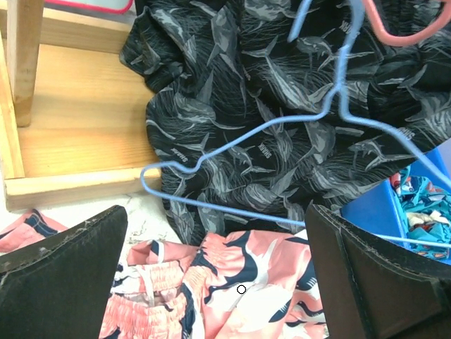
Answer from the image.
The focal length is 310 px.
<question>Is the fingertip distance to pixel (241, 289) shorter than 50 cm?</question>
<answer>Yes.</answer>
